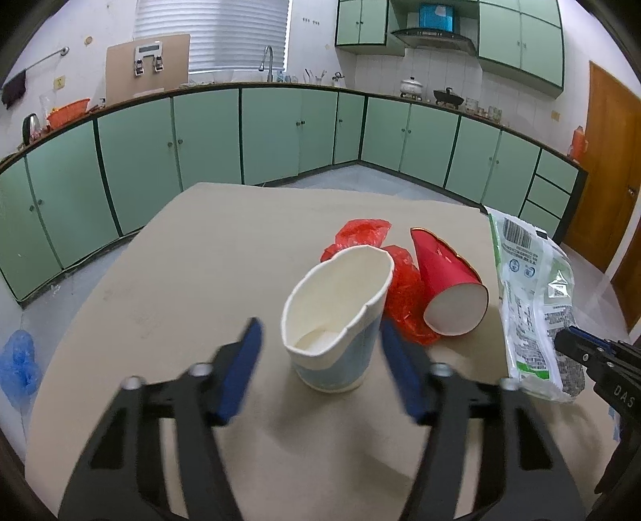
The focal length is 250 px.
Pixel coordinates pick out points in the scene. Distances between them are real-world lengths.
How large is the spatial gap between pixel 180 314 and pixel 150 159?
1301 millimetres

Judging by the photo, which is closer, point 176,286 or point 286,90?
point 176,286

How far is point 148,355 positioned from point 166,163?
4.441 feet

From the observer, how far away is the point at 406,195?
6.030 ft

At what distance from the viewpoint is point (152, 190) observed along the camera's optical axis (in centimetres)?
110.6

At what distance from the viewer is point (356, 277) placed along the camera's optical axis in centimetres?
13.3

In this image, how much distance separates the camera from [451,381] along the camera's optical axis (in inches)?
2.59

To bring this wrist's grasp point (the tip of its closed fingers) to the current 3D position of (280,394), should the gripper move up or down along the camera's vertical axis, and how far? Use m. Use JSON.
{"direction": "down", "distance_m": 0.050}

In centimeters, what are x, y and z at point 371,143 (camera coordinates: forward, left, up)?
(224.6, -49.4, 120.2)

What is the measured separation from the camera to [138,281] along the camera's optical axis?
0.21m

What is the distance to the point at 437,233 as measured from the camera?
31.5 centimetres

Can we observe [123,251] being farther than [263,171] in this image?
No

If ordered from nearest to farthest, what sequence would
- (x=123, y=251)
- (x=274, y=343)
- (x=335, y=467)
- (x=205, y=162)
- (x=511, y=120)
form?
(x=335, y=467) < (x=274, y=343) < (x=123, y=251) < (x=205, y=162) < (x=511, y=120)

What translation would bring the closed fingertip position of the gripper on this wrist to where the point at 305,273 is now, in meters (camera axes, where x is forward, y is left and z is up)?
(0.106, 0.017, 0.024)

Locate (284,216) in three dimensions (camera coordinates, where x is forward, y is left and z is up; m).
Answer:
(0.328, 0.052, 0.063)

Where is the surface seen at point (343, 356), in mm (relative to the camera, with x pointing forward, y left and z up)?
(106, -10, -43)

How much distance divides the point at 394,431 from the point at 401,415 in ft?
0.04

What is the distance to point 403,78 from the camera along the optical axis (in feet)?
6.86

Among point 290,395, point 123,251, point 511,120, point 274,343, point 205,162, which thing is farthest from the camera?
point 511,120

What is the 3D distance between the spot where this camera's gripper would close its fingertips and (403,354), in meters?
0.06

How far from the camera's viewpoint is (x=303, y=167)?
189.6cm

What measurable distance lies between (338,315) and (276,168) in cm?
175.1

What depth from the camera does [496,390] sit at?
0.06 metres

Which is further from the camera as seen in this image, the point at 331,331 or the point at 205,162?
the point at 205,162

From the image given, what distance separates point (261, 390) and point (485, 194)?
2206mm

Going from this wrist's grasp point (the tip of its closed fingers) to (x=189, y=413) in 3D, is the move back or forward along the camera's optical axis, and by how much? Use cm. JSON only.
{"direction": "back", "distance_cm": 8.1}

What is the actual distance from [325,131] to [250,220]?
186.9 centimetres
